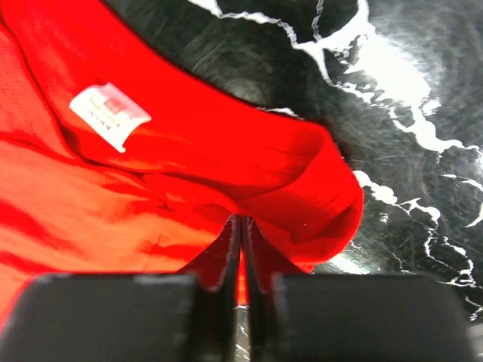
Operator: What would you say the width of the white neck label is?
Robot: 2.9 cm
Operator: How far away from the viewer does the white neck label sit?
Robot: 12.6 cm
